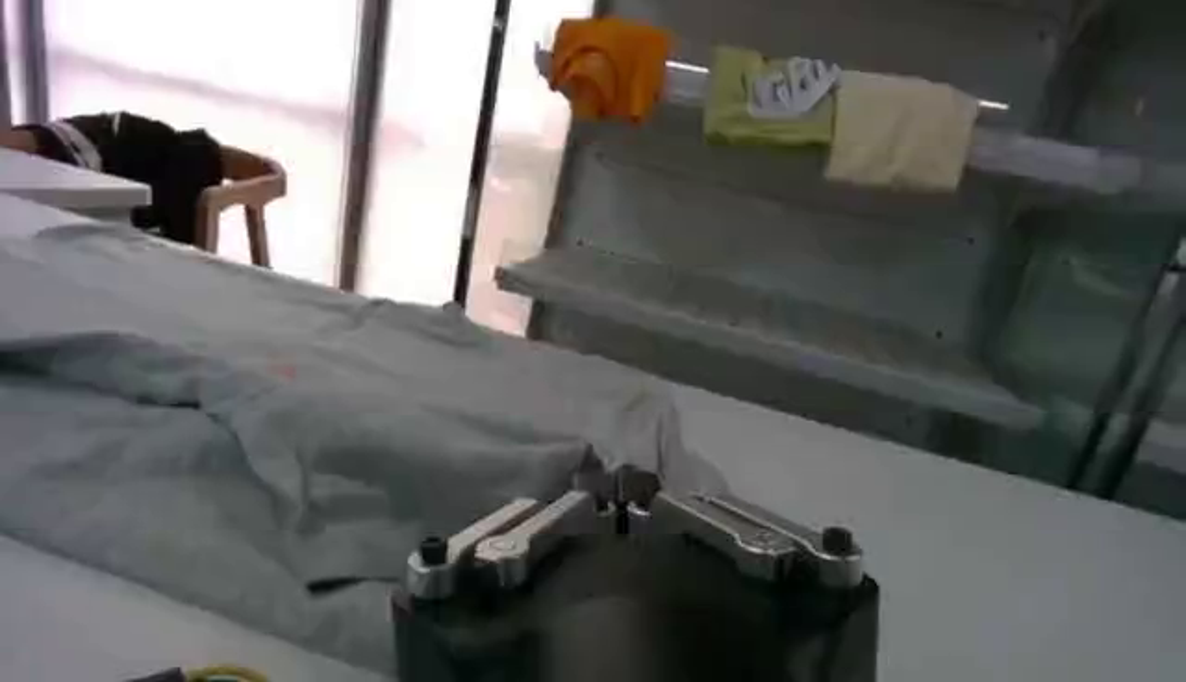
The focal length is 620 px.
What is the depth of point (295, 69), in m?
1.764
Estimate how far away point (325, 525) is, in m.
0.244
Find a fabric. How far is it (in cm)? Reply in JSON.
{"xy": [744, 67], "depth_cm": 92.1}
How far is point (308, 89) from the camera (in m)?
1.770
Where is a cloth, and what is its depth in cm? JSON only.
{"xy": [903, 117], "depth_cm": 88.3}
